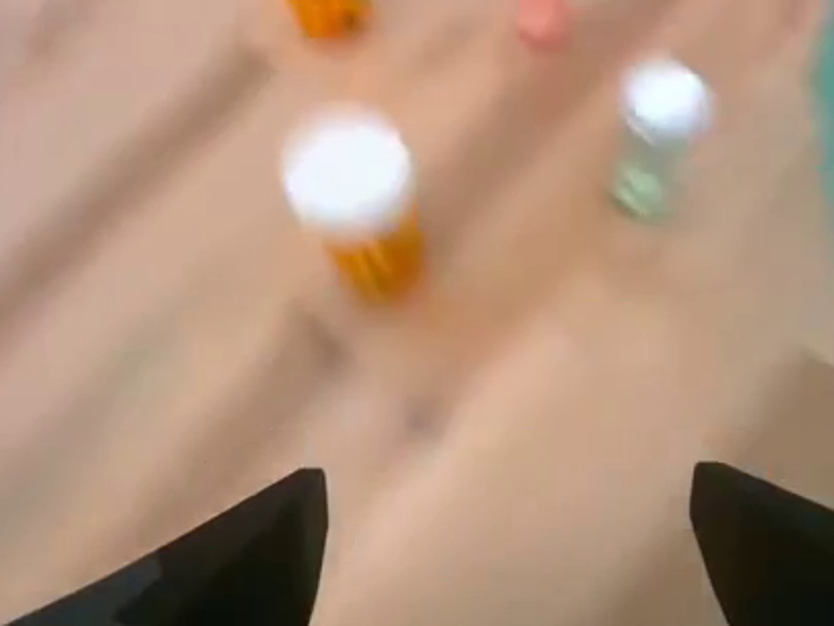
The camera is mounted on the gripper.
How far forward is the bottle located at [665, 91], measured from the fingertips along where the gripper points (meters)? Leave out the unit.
0.154
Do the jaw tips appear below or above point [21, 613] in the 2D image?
Above.
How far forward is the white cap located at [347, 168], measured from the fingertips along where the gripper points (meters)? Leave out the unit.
0.142
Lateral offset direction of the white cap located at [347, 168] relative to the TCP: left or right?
left
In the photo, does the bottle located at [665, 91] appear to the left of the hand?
No.
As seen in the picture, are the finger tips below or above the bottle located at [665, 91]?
Below.
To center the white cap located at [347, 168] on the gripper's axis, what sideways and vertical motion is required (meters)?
left: 0.043 and up: 0.045
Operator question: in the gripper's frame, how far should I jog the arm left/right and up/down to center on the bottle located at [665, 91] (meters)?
right: 0.066 and up: 0.070
